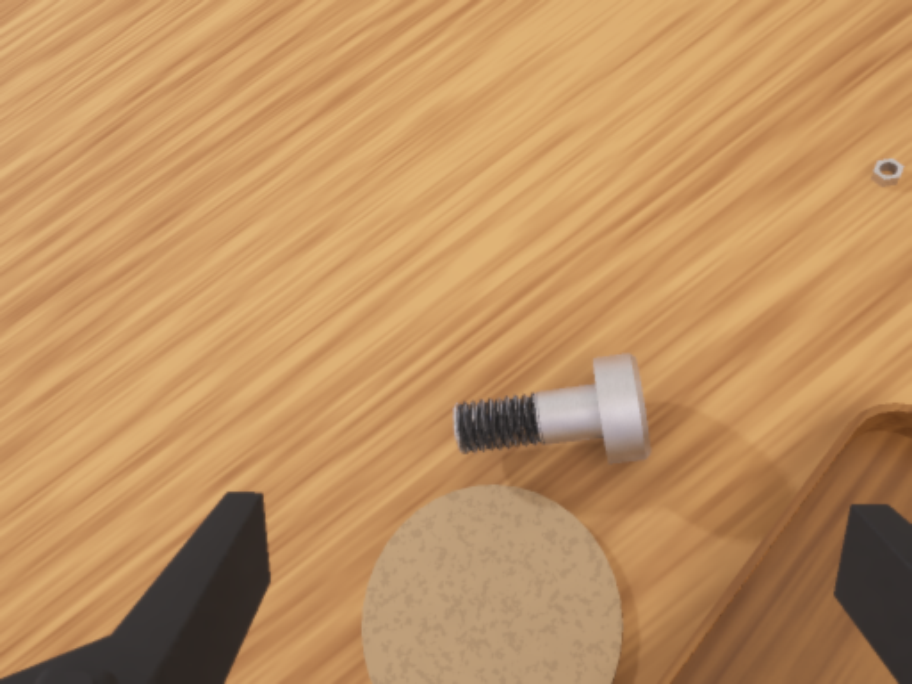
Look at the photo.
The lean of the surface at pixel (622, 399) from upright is 76°.
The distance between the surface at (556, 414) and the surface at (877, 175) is 6.5 inches.
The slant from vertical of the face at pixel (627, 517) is 90°.
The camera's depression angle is 59°.
